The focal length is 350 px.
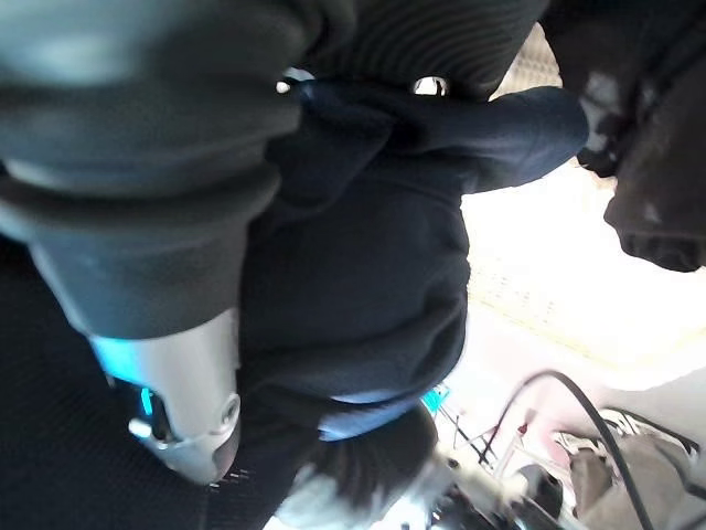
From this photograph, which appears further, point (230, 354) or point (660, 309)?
point (660, 309)

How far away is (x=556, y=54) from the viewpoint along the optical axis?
0.657 feet

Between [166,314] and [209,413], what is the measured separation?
1.07 inches

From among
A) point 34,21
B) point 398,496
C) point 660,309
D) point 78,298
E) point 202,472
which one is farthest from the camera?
point 660,309

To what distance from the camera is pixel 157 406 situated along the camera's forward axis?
7.4 centimetres

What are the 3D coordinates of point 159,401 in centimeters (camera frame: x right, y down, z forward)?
(-3.7, 2.5, 7.4)

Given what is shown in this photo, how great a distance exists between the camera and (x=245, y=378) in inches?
3.69

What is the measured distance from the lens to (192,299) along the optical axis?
65 mm

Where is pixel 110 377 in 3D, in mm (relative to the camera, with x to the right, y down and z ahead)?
(-47, 20, 73)

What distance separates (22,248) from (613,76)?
268 millimetres

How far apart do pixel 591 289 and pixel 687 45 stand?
0.786ft

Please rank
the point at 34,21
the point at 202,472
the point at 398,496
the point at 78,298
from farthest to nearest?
the point at 398,496 > the point at 202,472 > the point at 78,298 > the point at 34,21

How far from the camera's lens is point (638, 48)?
0.568 ft

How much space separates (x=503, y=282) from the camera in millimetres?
407

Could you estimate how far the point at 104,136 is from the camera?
46 millimetres

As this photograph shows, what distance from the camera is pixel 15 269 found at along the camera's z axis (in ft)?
0.27

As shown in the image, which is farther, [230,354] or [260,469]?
[260,469]

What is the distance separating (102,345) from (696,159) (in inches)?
9.95

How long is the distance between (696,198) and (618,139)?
53 millimetres

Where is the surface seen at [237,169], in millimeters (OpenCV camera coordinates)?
(-16, -19, 58)

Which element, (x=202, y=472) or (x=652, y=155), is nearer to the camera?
(x=202, y=472)

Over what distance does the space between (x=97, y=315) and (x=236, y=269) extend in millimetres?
25

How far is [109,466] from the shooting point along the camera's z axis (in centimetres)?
7.5
